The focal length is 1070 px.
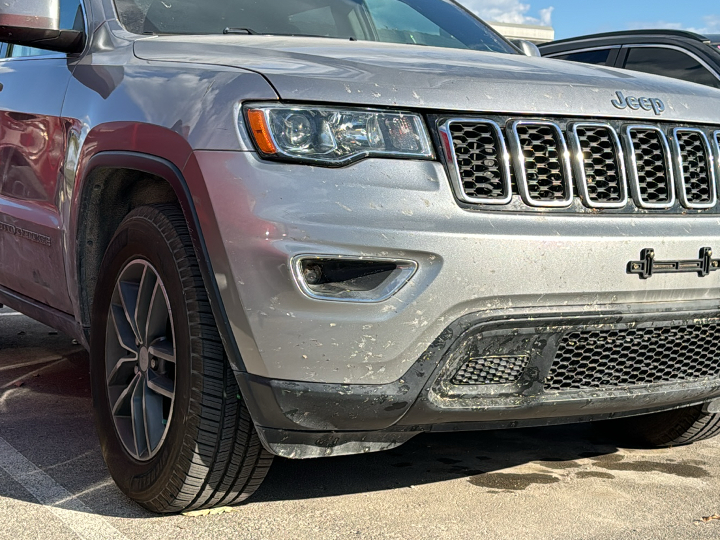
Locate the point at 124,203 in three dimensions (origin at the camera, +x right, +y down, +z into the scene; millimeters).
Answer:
(-756, -215, 3477)

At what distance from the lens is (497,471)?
3.66 m

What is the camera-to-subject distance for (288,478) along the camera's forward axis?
3.54 m

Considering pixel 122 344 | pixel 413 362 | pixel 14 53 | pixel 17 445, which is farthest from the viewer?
pixel 14 53

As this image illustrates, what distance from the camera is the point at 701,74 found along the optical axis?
225 inches

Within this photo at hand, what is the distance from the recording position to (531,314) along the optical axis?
2.75m

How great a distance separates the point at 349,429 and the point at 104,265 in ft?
3.45

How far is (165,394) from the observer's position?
3.09 m

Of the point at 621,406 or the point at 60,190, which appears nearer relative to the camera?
the point at 621,406

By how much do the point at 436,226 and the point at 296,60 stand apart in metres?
0.68

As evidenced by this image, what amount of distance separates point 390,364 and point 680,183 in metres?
1.05

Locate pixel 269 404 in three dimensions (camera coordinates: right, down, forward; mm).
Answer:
(-228, 340, 2716)

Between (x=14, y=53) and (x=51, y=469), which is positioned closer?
(x=51, y=469)

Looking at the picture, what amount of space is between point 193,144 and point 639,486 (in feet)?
6.04

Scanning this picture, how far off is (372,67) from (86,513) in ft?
5.06

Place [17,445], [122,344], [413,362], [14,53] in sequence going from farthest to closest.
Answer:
[14,53], [17,445], [122,344], [413,362]

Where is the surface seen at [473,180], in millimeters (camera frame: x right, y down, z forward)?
(295, -231, 2769)

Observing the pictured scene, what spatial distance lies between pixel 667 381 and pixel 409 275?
957 millimetres

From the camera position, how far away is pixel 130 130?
315 cm

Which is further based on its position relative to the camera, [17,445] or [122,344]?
[17,445]

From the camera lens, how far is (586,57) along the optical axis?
6.49m

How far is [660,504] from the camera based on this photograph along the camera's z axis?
331cm

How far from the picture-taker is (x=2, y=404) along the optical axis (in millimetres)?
4540
